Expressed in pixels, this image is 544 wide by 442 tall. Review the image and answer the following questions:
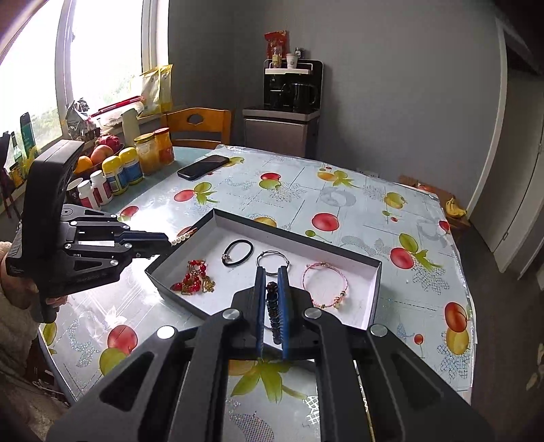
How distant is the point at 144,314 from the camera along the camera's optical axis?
0.238 meters

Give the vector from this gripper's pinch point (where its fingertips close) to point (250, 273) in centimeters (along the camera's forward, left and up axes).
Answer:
(17.5, 3.0, -3.8)

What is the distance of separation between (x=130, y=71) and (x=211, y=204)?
1.000 metres

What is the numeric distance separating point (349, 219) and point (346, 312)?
0.709 feet

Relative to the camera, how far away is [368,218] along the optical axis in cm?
41.6

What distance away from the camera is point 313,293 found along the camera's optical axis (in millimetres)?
275

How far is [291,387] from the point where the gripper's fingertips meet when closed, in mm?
155

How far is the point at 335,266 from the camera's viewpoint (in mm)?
310

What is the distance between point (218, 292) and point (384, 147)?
137.4 cm

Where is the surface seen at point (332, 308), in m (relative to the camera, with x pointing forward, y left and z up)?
(0.256, -0.084, -0.114)

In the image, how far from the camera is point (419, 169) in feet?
3.719

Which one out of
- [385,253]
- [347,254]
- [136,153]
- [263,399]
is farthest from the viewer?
[136,153]

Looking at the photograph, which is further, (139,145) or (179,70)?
(179,70)

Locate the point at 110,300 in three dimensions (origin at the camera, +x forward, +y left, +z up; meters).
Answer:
(0.245, 0.254, -0.123)

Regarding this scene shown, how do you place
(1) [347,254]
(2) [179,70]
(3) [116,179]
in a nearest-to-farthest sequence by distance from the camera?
(1) [347,254], (3) [116,179], (2) [179,70]

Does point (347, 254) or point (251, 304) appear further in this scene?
point (347, 254)

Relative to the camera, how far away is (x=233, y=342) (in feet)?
0.220

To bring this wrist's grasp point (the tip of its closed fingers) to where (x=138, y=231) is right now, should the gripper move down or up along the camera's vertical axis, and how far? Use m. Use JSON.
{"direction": "up", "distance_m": 0.028}

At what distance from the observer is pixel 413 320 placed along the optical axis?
0.745ft

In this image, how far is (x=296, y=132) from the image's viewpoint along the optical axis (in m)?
1.065

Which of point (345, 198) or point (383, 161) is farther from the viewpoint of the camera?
point (383, 161)

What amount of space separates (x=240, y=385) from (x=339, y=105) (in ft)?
4.780

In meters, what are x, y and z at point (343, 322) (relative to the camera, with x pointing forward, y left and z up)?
(0.238, -0.096, -0.129)

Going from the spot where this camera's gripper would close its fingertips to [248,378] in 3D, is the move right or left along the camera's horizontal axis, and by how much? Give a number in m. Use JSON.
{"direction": "left", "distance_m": 0.025}

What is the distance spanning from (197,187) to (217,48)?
127.0cm

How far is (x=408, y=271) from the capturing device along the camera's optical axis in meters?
0.299

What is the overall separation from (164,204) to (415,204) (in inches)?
25.50
